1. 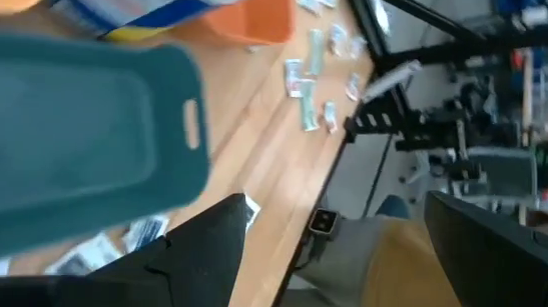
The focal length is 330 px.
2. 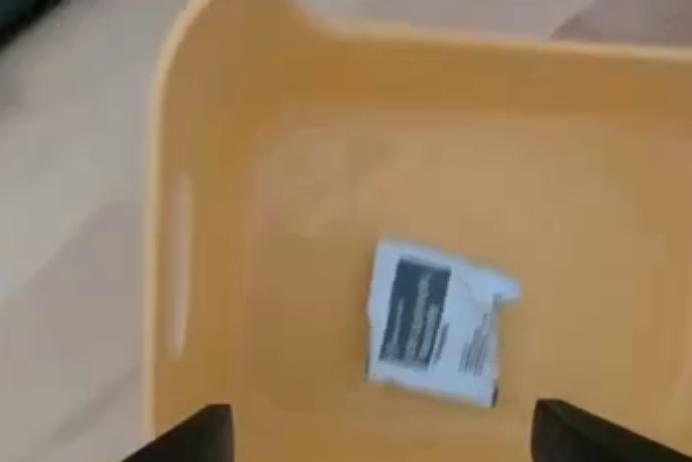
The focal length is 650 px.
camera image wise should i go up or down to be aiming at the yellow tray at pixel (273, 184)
Up.
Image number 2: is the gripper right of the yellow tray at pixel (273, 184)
Yes.
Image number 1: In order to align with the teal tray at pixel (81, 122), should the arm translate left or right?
Left.
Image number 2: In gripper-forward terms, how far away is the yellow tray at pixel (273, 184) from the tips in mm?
~128 mm.
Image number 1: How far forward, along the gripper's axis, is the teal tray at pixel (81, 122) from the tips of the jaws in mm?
~174 mm.
